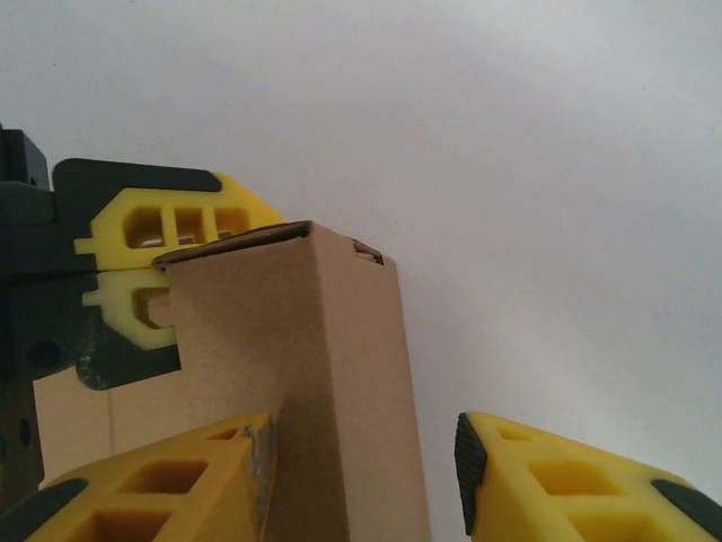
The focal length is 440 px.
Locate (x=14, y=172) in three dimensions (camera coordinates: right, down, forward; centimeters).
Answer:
(-9.1, -2.5, 11.3)

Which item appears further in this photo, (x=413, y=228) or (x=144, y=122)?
(x=144, y=122)

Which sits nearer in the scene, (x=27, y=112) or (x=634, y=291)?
(x=634, y=291)

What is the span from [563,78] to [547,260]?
3.11 inches

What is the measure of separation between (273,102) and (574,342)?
17.2 cm

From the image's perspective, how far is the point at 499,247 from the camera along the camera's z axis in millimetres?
186

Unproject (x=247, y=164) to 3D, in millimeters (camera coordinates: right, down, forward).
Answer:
(-55, -50, 209)

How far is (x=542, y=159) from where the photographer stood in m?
0.186

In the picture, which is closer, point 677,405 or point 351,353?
point 351,353

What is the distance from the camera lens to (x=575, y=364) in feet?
0.578

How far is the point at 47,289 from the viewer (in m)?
0.104

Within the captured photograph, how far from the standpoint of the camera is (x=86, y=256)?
0.353 feet

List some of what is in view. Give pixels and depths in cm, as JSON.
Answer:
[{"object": "cardboard", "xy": [340, 372], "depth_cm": 10.2}]

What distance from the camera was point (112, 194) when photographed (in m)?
0.115

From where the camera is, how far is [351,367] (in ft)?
0.361

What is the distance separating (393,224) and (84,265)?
121 millimetres

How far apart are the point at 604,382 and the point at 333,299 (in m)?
0.130

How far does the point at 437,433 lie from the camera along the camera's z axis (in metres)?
0.183
